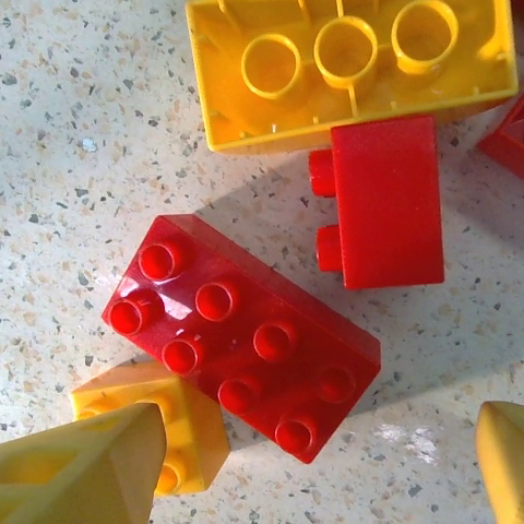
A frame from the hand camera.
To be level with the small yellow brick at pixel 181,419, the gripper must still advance 1.1 cm.
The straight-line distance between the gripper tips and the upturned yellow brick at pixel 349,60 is 7.9 cm.
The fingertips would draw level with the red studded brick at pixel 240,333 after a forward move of 1.4 cm.
